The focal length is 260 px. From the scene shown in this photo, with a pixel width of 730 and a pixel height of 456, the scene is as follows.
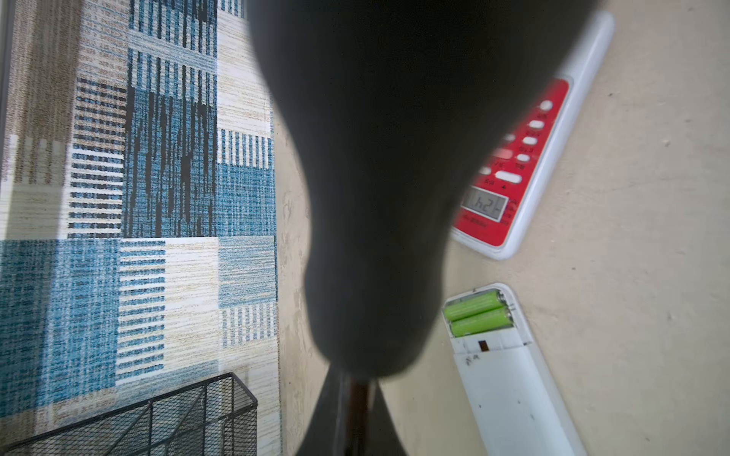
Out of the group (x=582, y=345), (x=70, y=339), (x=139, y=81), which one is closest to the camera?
(x=582, y=345)

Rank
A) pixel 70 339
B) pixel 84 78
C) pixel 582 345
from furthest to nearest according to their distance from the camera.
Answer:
pixel 84 78 → pixel 70 339 → pixel 582 345

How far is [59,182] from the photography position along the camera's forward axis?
0.388 meters

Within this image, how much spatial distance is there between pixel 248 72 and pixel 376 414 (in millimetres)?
670

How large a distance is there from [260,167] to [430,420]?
51.6 cm

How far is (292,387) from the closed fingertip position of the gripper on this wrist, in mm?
430

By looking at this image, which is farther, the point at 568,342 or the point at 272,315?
the point at 272,315

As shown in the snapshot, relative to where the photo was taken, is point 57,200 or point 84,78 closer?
point 57,200

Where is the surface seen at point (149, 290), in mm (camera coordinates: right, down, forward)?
(-342, 113, 435)

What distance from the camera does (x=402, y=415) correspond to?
245 mm

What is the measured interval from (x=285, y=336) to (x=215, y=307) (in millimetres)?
143

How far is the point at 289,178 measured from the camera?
0.476m

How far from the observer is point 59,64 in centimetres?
40.4

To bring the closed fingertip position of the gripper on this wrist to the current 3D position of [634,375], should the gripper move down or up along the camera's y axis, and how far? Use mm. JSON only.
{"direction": "down", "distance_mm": 20}

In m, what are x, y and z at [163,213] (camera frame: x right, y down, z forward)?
(-0.336, -0.011, 0.460)

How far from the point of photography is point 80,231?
395mm

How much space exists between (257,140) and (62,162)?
30.8cm

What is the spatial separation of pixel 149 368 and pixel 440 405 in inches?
18.29

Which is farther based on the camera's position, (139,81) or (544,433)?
(139,81)

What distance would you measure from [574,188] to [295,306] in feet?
1.336

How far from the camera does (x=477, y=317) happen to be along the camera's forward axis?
177 mm

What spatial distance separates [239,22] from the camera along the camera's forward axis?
22.82 inches

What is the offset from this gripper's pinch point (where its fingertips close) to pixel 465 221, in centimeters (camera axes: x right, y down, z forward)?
(8.2, -5.0, 8.7)

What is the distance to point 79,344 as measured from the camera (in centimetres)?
38.0

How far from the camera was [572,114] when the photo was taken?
0.137 meters

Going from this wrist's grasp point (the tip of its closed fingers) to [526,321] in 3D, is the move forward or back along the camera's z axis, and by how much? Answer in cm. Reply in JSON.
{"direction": "forward", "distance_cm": 7.0}

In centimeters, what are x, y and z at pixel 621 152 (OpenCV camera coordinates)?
(13.8, -3.2, 13.0)
